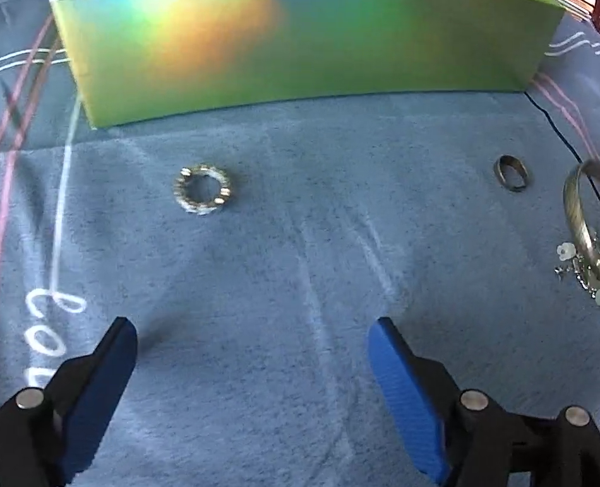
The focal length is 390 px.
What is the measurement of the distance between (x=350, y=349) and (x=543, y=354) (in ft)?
0.281

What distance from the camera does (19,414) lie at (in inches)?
2.34

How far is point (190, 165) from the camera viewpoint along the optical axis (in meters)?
0.157

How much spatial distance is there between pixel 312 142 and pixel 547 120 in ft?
0.561

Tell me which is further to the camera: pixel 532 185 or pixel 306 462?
pixel 532 185

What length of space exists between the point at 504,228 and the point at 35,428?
0.187 m

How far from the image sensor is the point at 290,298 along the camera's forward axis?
135 mm

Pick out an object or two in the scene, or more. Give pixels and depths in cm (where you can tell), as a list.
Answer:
- blue-clothed bench (251, 451): 10.7 cm
- open green box (302, 48): 15.6 cm
- beaded ring (205, 191)

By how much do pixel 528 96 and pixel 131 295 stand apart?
10.54 inches

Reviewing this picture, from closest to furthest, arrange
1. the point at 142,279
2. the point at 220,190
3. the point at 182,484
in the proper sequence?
the point at 182,484 → the point at 142,279 → the point at 220,190

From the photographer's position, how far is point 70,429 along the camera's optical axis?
63 millimetres

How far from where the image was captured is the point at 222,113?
0.573 feet

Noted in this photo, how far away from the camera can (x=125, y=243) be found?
0.446 ft

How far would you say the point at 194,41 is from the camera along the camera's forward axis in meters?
0.137

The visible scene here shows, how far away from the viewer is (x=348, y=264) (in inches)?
5.69

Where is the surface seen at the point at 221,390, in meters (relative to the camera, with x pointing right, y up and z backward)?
(-0.024, -0.047, -0.116)

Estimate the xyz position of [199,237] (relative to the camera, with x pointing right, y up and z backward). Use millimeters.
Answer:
(-37, 2, -142)

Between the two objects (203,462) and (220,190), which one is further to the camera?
(220,190)
